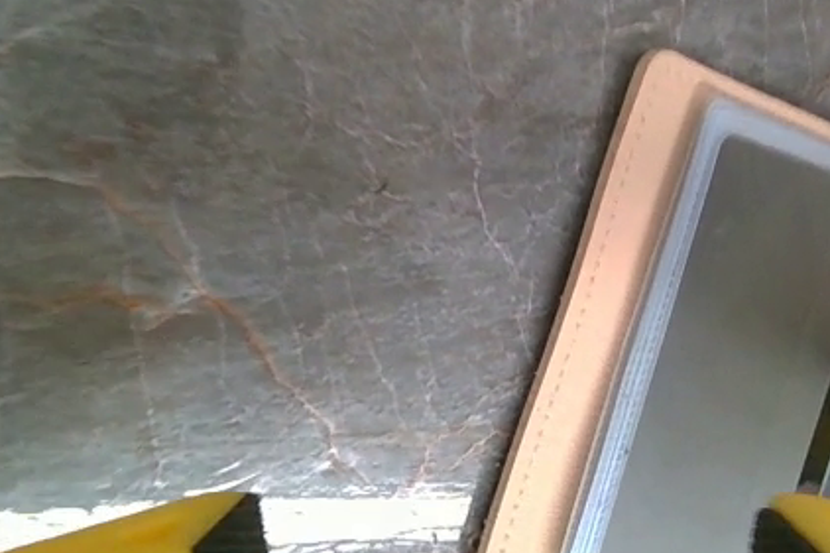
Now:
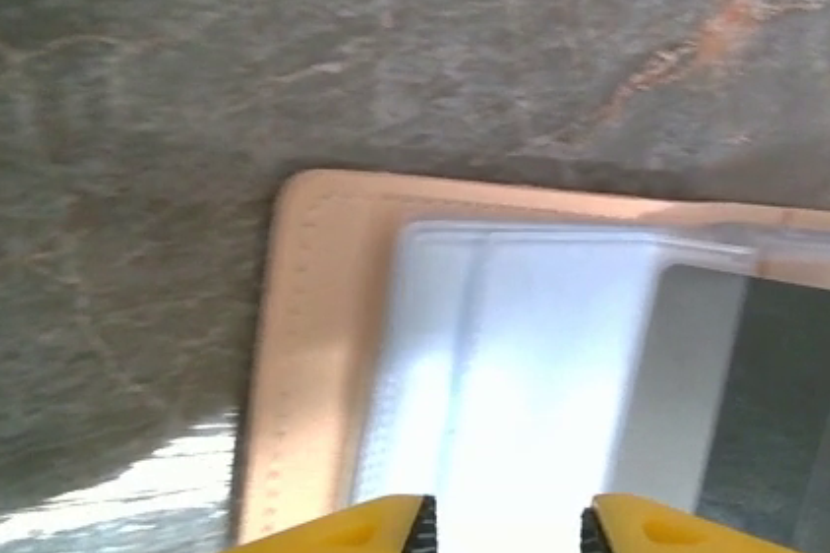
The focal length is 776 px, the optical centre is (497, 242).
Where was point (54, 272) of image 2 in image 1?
[464, 148]
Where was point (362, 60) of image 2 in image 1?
[665, 23]
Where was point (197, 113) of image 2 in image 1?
[561, 48]
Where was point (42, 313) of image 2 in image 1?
[452, 176]
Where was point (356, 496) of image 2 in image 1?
[634, 358]
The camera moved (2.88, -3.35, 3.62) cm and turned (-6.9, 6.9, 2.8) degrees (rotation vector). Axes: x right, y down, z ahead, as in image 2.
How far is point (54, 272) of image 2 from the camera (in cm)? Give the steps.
Match in image 1: (464, 148)
Lens distortion: small
Without the rotation = (464, 148) rotated by (6.9, -6.9, -2.8) degrees = (360, 53)
Disparity in x = 360 - 54 = 306 px
Pixels from centre = 360 - 497 = -137 px
Depth = (focal length · move right - pixels from centre · move ahead) / disparity = (776 · 2.88 - (-137) · 3.62) / 306 = (2234.88 - (-495.94)) / 306 = 2730.82 / 306 = 8.9 cm
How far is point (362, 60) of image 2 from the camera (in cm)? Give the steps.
Match in image 1: (665, 23)
Lens distortion: small
Without the rotation = (665, 23) rotated by (6.9, -6.9, -2.8) degrees = (561, -83)
Disparity in x = 561 - 362 = 199 px
Pixels from centre = 561 - 497 = 64 px
Depth = (focal length · move right - pixels from centre · move ahead) / disparity = (776 · 2.88 - 64 · 3.62) / 199 = (2234.88 - 231.68) / 199 = 2003.2 / 199 = 10.1 cm
